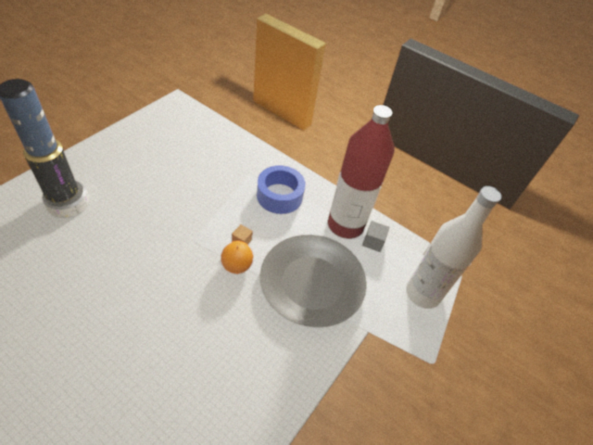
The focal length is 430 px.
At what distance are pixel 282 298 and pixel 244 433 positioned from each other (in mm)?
247

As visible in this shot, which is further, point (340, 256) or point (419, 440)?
point (419, 440)

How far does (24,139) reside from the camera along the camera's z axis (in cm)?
76.2

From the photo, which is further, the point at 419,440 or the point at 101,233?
the point at 419,440

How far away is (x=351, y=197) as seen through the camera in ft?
2.820

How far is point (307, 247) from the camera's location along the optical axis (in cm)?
91.9

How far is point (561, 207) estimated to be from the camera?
210.1 centimetres

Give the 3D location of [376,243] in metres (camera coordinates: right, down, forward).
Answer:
(0.171, 0.045, 0.928)

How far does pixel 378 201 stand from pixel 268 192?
111.7cm

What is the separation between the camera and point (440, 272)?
30.56 inches

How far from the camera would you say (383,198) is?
1998 mm

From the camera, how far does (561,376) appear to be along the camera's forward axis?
154.7cm

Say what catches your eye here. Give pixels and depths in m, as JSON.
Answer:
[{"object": "bottle", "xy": [450, 252], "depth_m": 0.734}, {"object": "can", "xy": [27, 117], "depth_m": 0.729}, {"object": "cube", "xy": [375, 236], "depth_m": 0.917}]

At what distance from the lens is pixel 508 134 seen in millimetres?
1835

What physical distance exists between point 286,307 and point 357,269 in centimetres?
17.1

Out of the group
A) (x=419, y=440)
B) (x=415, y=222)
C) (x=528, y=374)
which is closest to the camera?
(x=419, y=440)

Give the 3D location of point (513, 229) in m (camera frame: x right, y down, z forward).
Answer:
(0.987, 0.032, 1.971)

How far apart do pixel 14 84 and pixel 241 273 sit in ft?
1.640
